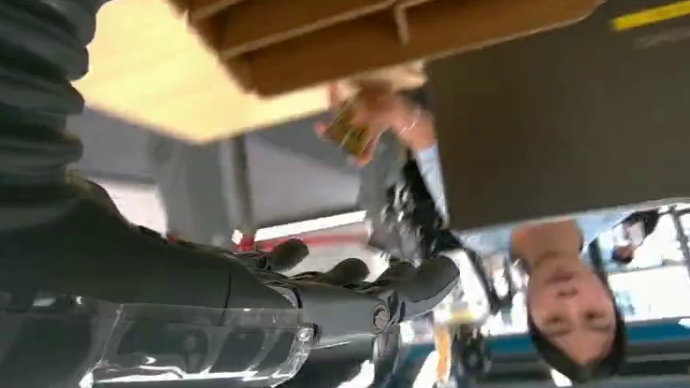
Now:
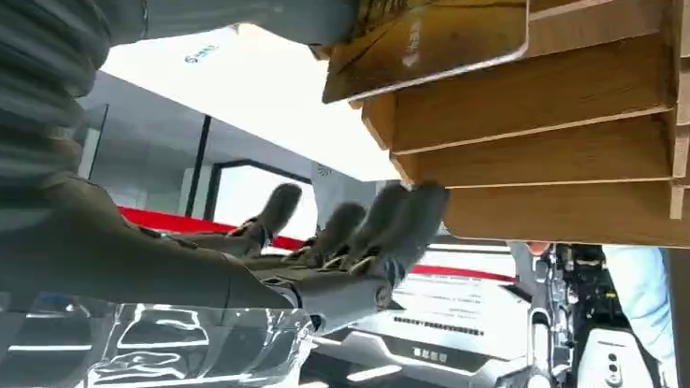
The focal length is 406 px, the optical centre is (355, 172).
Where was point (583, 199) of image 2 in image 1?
[351, 44]
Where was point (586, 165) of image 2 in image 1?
[340, 4]
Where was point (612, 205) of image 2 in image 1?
[370, 42]
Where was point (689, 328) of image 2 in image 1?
[449, 147]
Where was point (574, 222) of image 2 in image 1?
[348, 62]
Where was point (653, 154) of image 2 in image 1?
out of view
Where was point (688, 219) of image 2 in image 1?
[416, 39]
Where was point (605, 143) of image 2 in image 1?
out of view
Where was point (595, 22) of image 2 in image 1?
out of view
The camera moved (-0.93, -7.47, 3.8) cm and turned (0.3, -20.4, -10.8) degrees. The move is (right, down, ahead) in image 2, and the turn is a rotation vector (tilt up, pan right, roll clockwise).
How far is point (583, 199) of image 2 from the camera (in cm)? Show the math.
In image 1: (351, 44)
Lens distortion: small
With the camera's turn undone = (351, 44) rotated by (-0.3, 20.4, 10.8) degrees = (527, 53)
Disparity in y = 53 − 199 = -146 px
Pixels from centre = 53 − 172 = -119 px
Depth = (focal length × move down − pixels from centre × move ahead) ÷ disparity = (406 × (-7.47) − (-119) × 3.8) ÷ (-146) = (-3032.82 − (-452.2)) ÷ (-146) = -2580.62 ÷ (-146) = 17.7 cm
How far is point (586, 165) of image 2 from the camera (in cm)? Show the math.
In image 1: (340, 4)
Lens distortion: small
With the camera's turn undone = (340, 4) rotated by (-0.3, 20.4, 10.8) degrees = (523, 10)
Disparity in y = 10 − 165 = -155 px
Pixels from centre = 10 − 172 = -162 px
Depth = (focal length × move down − pixels from centre × move ahead) ÷ disparity = (406 × (-7.47) − (-162) × 3.8) ÷ (-155) = (-3032.82 − (-615.6)) ÷ (-155) = -2417.22 ÷ (-155) = 15.6 cm
